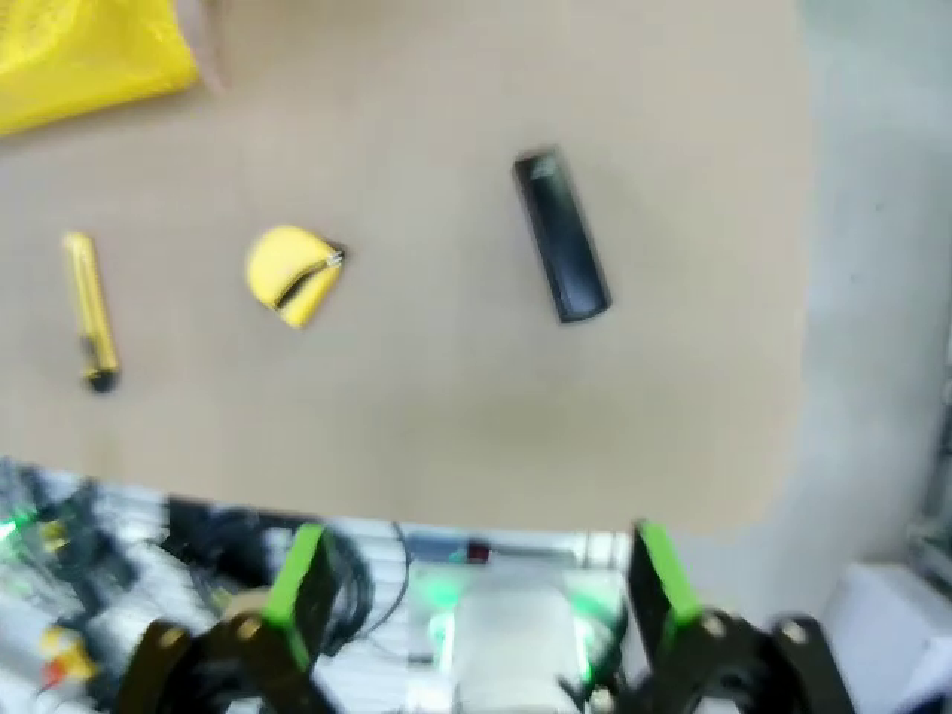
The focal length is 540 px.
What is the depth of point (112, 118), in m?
0.35
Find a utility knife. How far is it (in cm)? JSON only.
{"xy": [91, 305], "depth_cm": 37.6}
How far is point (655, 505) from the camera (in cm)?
40.5
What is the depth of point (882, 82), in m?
1.13
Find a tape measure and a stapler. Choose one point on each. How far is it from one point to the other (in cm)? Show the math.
Tape measure: pixel (296, 274), depth: about 35.5 cm
Stapler: pixel (563, 237), depth: about 32.2 cm
Gap across the image: about 17.7 cm
Depth gap = 35.5 - 32.2 = 3.3 cm
Total distance = sqrt(gap across the image^2 + depth gap^2) = sqrt(17.7^2 + 3.3^2) = 18.0 cm
